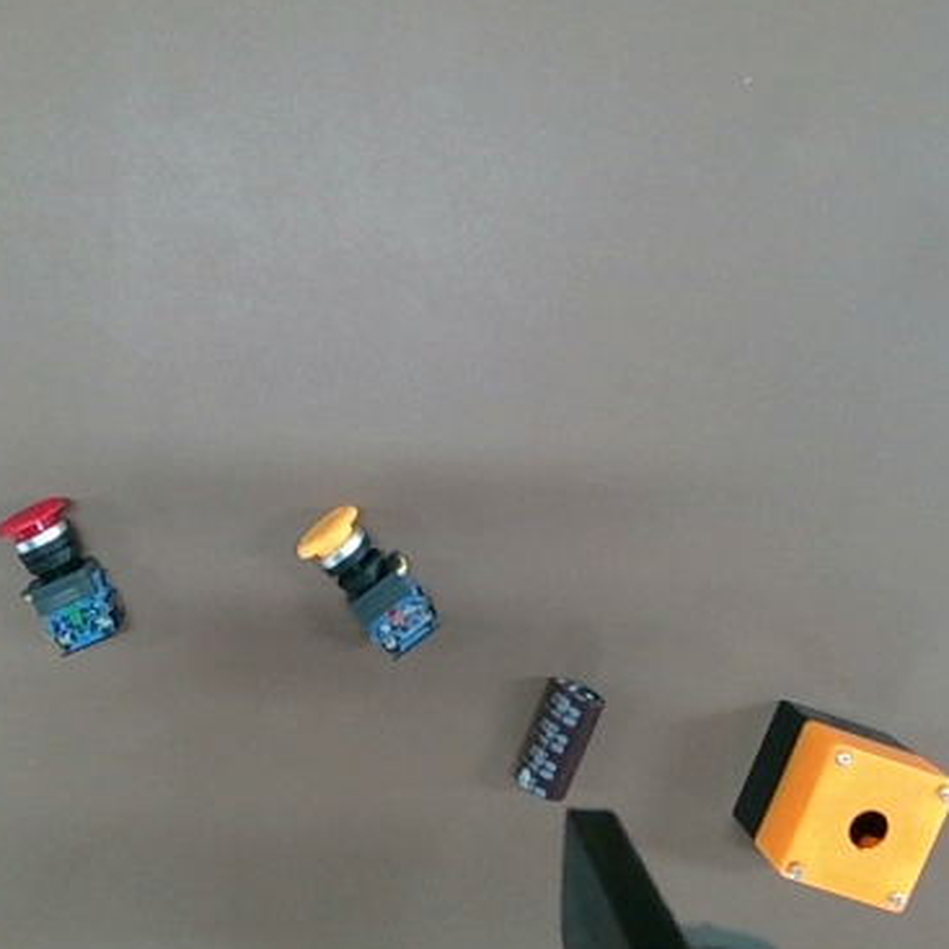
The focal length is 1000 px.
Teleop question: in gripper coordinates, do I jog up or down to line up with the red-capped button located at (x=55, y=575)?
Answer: down
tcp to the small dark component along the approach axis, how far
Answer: ~367 millimeters
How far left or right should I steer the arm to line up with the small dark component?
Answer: right by 130 millimeters
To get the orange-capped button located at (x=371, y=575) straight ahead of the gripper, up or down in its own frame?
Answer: down
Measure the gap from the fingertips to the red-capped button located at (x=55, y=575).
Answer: ~390 millimeters
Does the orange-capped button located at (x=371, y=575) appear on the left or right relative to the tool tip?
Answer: right
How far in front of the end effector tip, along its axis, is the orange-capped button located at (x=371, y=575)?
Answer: ~361 millimeters
